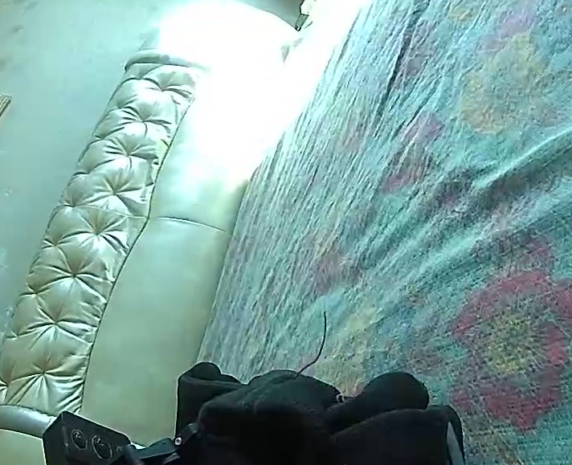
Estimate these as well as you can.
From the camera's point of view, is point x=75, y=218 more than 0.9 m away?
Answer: Yes
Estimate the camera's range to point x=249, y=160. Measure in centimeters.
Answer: 153.5 cm
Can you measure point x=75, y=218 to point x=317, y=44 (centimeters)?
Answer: 84.4 cm
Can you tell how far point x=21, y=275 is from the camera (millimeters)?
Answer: 1491 mm
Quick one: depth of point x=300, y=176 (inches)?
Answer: 30.9 in
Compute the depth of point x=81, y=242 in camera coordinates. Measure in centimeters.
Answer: 136.1 cm
